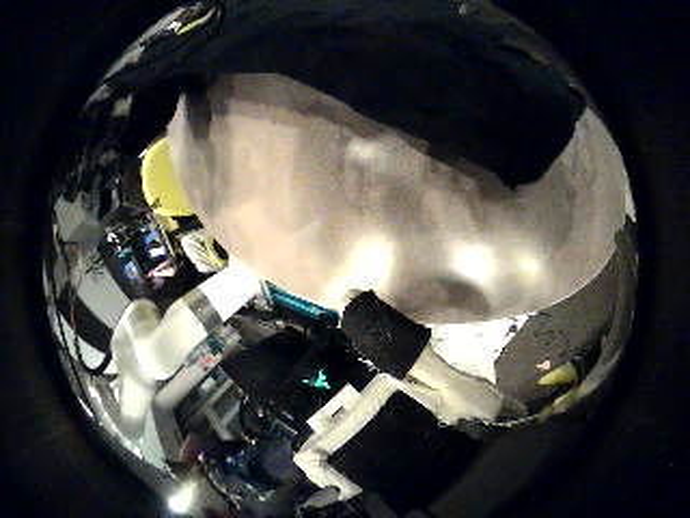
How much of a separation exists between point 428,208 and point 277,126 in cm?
13.3

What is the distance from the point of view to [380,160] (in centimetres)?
9.1

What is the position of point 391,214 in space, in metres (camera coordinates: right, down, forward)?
(0.035, -0.027, 0.104)

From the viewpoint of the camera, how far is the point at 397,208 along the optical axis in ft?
0.329

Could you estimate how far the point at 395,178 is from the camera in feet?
0.301

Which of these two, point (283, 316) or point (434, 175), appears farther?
point (283, 316)

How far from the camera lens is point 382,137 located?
0.083 metres

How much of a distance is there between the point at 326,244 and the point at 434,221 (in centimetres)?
8.7

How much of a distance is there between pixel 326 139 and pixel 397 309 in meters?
0.150

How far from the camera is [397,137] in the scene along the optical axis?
79mm

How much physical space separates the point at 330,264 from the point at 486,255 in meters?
0.124

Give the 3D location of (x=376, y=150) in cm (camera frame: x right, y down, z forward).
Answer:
(2.3, -6.5, 8.8)

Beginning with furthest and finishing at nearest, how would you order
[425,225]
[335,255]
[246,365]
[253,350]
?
[253,350]
[246,365]
[335,255]
[425,225]

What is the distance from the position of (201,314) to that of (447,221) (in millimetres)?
381

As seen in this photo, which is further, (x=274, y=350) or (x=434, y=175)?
(x=274, y=350)

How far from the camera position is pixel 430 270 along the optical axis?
0.109 meters

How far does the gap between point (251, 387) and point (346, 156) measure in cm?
36.8

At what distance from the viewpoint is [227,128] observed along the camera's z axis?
5.03 inches

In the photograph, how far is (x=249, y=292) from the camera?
0.330 metres

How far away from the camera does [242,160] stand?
0.140 m

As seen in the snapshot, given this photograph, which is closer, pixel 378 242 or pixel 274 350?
pixel 378 242

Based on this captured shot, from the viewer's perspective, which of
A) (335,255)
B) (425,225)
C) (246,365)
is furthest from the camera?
(246,365)

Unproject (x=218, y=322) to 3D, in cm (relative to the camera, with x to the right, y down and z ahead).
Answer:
(-24.1, 13.6, 26.3)
